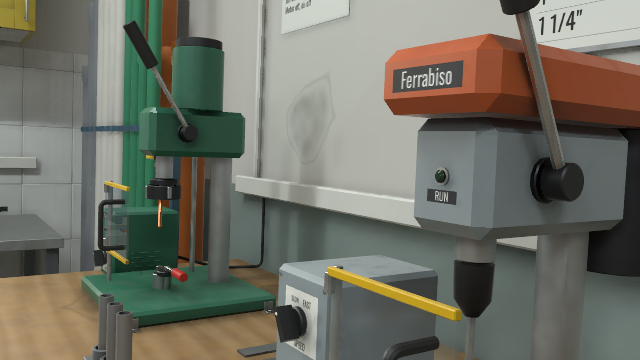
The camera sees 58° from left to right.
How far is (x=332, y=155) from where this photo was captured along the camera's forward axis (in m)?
1.327

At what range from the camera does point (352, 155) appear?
4.144 ft

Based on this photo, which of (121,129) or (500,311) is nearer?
(500,311)

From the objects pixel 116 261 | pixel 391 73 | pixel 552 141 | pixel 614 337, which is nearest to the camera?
pixel 552 141

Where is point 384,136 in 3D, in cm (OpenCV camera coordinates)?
(13.2, -8.9, 117.3)

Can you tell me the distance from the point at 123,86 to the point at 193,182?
832 millimetres

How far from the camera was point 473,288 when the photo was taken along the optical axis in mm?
497

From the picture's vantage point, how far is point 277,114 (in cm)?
154.3

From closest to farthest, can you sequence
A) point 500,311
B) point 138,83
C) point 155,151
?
1. point 500,311
2. point 155,151
3. point 138,83

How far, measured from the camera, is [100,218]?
109.4 cm

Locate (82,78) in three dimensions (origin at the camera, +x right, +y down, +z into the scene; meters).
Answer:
(-1.015, -0.434, 2.453)

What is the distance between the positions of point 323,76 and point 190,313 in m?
0.621

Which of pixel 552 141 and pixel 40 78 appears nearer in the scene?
pixel 552 141

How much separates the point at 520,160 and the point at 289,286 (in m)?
0.312

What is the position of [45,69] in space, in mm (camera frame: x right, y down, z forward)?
(-1207, -486, 2524)

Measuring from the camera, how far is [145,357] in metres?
0.904

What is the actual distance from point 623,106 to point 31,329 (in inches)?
38.78

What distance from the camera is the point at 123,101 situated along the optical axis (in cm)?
202.2

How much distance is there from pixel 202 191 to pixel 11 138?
1174 millimetres

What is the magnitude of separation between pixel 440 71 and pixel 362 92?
789 millimetres

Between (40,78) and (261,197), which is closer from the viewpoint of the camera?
(261,197)

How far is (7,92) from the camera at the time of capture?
8.030 feet

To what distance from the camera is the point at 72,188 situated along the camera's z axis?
2.617 m
